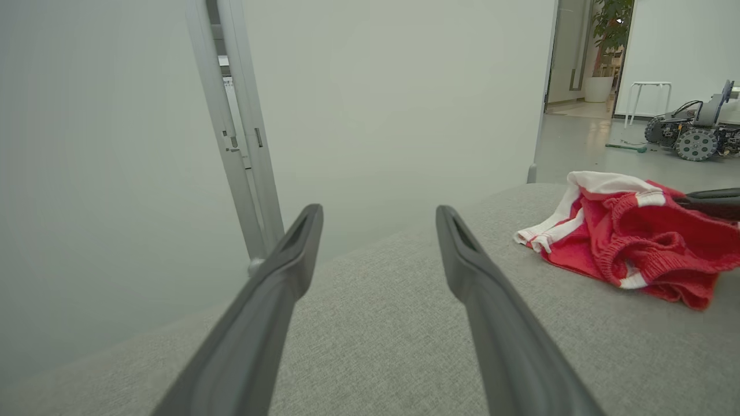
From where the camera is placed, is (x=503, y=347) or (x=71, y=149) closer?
(x=503, y=347)

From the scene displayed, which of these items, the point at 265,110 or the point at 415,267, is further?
the point at 265,110

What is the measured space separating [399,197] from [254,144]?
371mm

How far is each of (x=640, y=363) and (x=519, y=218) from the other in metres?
0.241

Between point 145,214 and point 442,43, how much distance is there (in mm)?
703

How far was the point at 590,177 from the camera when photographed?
0.308 meters

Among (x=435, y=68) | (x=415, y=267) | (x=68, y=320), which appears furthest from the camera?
(x=435, y=68)

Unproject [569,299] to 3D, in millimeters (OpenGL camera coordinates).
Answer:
(175, -89, -245)

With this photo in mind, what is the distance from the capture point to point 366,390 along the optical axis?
181 mm

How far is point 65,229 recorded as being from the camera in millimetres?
404

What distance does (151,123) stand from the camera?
42.9cm

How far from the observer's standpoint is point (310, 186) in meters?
0.593

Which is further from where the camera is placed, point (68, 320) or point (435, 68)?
point (435, 68)

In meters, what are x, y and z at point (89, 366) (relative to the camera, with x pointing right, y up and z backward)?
(-0.227, -0.137, -0.216)

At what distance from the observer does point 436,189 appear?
31.34 inches

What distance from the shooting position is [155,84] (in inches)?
16.48

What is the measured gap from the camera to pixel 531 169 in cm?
102.4

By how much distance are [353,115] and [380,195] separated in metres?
0.203

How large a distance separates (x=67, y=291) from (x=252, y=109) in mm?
413

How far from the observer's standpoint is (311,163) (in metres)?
0.580

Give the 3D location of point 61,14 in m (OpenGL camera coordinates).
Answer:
(-0.403, 0.241, -0.343)

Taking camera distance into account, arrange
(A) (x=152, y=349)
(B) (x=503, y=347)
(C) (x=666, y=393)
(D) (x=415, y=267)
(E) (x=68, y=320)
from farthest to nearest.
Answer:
(E) (x=68, y=320) > (D) (x=415, y=267) > (A) (x=152, y=349) > (C) (x=666, y=393) > (B) (x=503, y=347)

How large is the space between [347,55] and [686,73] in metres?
3.488
